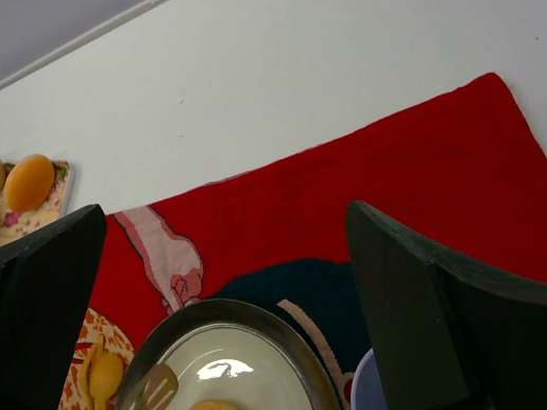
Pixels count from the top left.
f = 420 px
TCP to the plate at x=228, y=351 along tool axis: 2.9 centimetres
